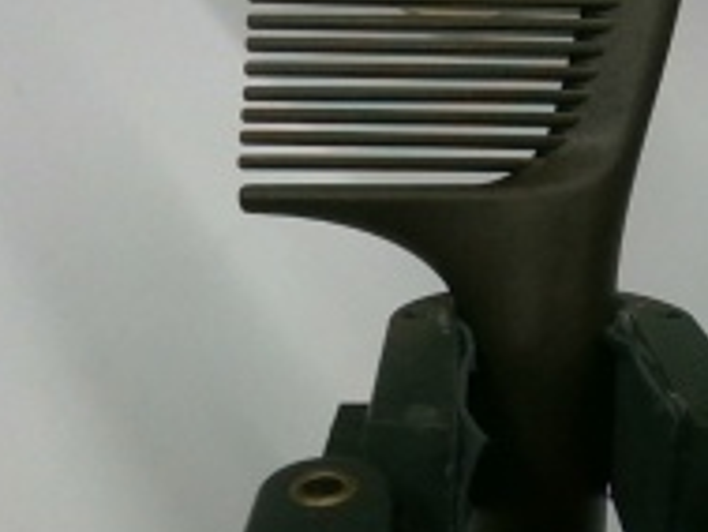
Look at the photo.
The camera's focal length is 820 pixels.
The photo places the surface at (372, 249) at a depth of 0.211 metres.
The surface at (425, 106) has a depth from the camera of 0.081 metres.
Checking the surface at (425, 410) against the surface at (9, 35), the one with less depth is the surface at (425, 410).
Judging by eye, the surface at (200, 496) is 0.178 metres from the camera.
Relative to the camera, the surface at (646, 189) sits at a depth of 0.218 metres.
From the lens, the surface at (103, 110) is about 0.238 metres away.
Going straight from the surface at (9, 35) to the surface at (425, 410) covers 0.223 metres.
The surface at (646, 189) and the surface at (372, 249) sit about 0.078 metres from each other.
